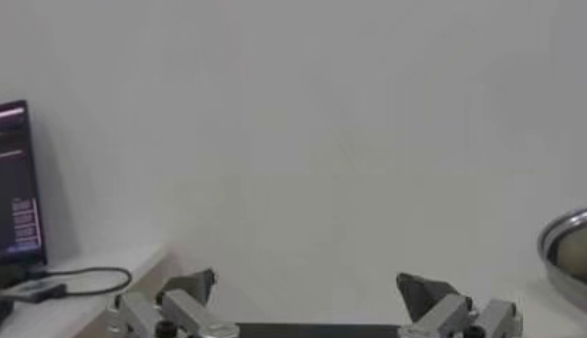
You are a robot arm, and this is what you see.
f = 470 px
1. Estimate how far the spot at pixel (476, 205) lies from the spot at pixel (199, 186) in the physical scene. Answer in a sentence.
The spot at pixel (476, 205) lies at a distance from the spot at pixel (199, 186) of about 400 millimeters.
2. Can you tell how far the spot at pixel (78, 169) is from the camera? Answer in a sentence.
Along the camera's viewing axis, the spot at pixel (78, 169) is 730 millimeters out.
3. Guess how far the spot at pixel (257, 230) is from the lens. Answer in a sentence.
The distance from the camera to the spot at pixel (257, 230) is 699 millimeters.
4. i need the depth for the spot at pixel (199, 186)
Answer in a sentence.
Looking through the camera, the spot at pixel (199, 186) is about 705 millimeters away.
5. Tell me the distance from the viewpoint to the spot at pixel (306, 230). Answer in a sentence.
From the viewpoint of this photo, the spot at pixel (306, 230) is 689 millimeters away.
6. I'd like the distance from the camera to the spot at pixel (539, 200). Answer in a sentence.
As far as I can tell, the spot at pixel (539, 200) is 642 millimeters from the camera.
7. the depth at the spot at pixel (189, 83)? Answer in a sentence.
The estimated depth of the spot at pixel (189, 83) from the camera is 693 millimeters.
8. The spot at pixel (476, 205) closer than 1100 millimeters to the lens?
Yes
